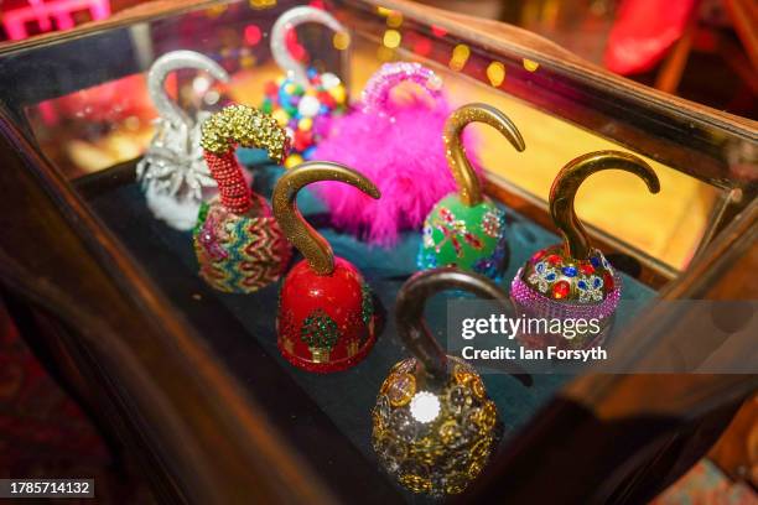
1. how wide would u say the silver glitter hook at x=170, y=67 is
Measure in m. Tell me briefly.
0.083 meters, roughly.
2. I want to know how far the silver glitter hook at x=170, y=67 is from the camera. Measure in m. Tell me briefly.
About 0.900 meters from the camera.
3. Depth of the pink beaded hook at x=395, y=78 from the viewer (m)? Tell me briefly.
I'd say 0.900 meters.
